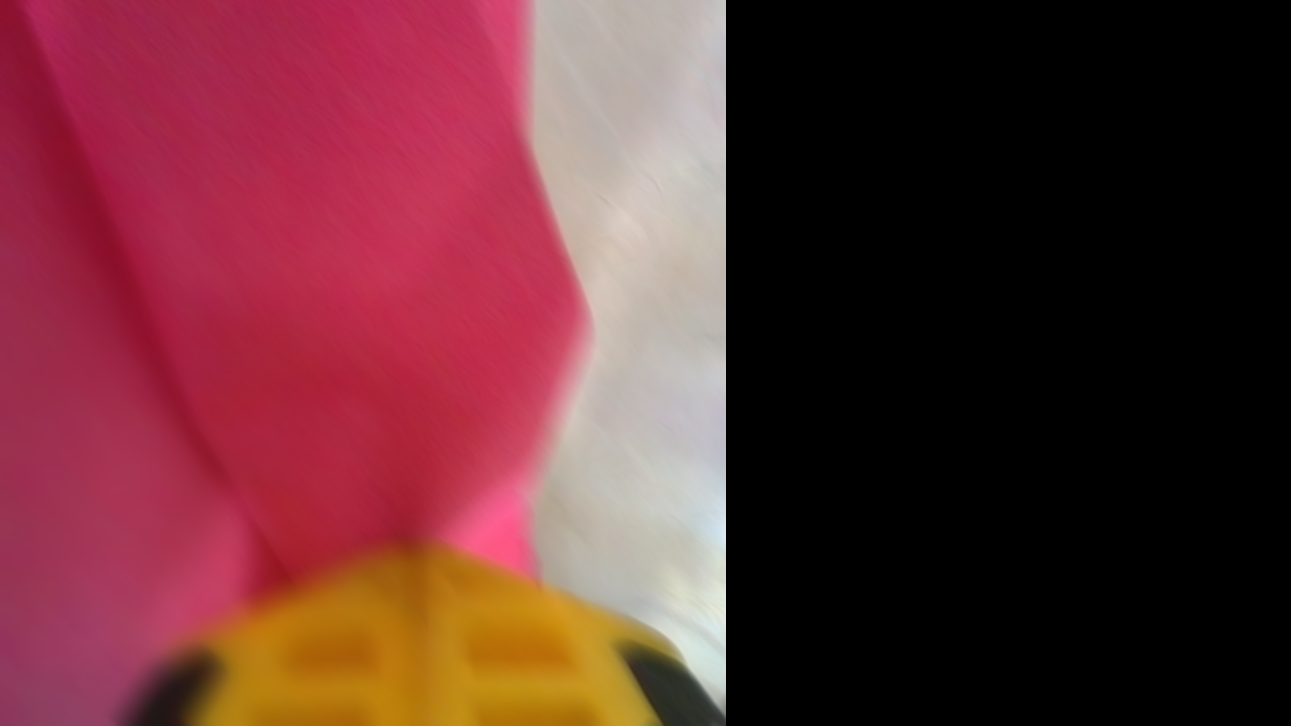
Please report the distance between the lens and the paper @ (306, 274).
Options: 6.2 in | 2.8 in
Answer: 2.8 in
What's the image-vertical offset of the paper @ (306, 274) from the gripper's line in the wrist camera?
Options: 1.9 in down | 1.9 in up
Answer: 1.9 in up
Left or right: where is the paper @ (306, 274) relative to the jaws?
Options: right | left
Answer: left
